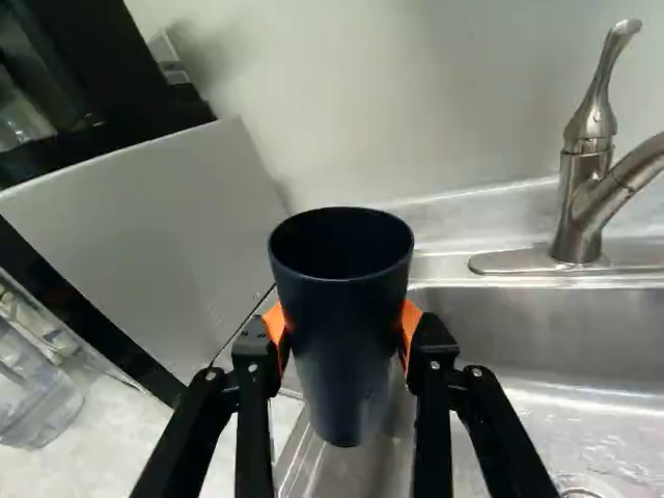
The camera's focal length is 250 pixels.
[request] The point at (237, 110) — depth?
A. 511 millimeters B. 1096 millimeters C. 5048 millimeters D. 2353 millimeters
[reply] A.
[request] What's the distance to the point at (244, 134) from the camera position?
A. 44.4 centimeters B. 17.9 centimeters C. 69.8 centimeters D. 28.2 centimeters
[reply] A.
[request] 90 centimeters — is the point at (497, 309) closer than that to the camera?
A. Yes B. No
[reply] A.
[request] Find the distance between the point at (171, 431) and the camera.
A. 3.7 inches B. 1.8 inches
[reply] A.
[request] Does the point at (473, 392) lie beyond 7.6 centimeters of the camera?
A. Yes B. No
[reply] A.
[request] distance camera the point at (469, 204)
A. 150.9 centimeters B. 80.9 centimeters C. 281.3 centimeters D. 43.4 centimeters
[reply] D.
